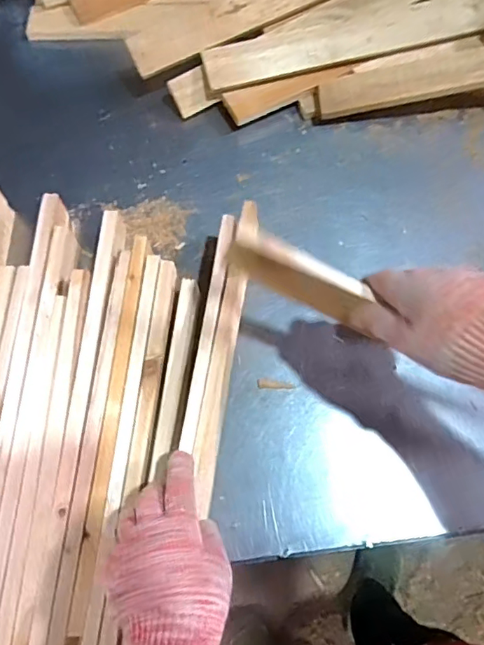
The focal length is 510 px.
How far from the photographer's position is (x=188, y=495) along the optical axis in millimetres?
421

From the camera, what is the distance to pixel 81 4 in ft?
2.420

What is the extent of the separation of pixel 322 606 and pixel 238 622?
203 millimetres

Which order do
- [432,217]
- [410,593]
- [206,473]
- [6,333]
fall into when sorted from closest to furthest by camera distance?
[206,473] → [6,333] → [432,217] → [410,593]

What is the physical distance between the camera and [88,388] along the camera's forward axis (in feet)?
1.714

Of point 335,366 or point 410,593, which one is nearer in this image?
point 335,366

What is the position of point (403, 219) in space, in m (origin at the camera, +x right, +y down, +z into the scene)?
(0.210, -0.133, 0.654)

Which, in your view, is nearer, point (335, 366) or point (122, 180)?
point (335, 366)

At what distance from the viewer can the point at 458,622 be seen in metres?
1.180

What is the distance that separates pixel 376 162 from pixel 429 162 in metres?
0.071

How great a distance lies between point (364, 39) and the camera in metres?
0.673

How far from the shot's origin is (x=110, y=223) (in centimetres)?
59.0

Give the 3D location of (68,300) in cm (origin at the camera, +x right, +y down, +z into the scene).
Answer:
(-18.8, -2.3, 55.2)

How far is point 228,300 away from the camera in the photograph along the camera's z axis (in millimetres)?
527

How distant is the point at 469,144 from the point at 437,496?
0.461 m

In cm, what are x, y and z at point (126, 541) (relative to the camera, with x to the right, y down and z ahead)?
(-9.2, 17.5, 40.8)

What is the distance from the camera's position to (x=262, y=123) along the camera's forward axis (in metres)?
0.696

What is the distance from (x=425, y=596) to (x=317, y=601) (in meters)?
0.257

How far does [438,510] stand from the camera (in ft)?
1.763

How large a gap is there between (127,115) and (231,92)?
0.479 feet

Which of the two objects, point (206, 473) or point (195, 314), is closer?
point (206, 473)

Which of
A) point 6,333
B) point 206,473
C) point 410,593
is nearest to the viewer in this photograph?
point 206,473

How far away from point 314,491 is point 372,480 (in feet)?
0.211
